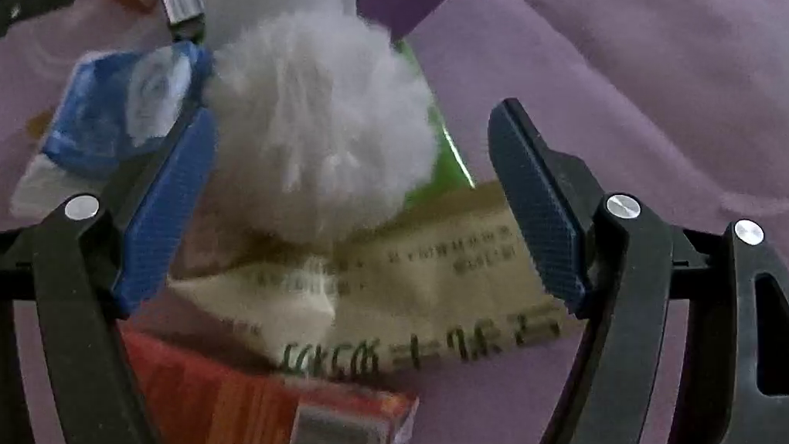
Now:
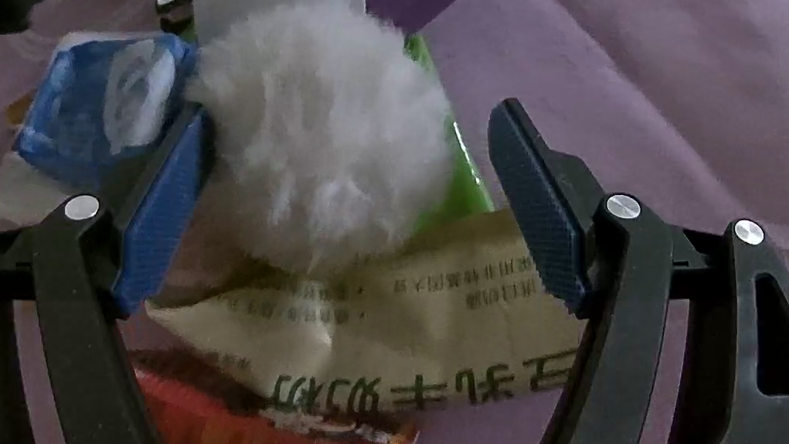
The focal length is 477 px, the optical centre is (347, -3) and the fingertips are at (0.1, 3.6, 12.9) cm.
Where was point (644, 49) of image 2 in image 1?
[612, 44]
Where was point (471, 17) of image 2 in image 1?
[452, 22]
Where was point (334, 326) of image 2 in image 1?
[336, 297]
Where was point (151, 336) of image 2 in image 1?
[170, 306]
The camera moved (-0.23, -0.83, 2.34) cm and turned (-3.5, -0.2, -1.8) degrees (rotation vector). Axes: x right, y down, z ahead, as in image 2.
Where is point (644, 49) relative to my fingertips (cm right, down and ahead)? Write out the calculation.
In image 1: (612, 44)
Lens distortion: too large to triangulate
Depth ≈ 16.5 cm
Right of the camera ≈ 12.0 cm
Down from the camera ≈ 2.1 cm
Offset = (right, down, depth) − fingertips = (12.0, 2.1, 16.5) − (0.1, 3.6, 12.9) = (11.9, -1.5, 3.6) cm
Between the fingers? no
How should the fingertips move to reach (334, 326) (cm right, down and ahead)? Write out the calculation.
In image 1: (336, 297)
Lens distortion: too large to triangulate
Depth ≈ 11.8 cm
Right of the camera ≈ -0.4 cm
Down from the camera ≈ 9.8 cm
Offset = (right, down, depth) − fingertips = (-0.4, 9.8, 11.8) − (0.1, 3.6, 12.9) = (-0.5, 6.2, -1.1) cm
Between the fingers? no
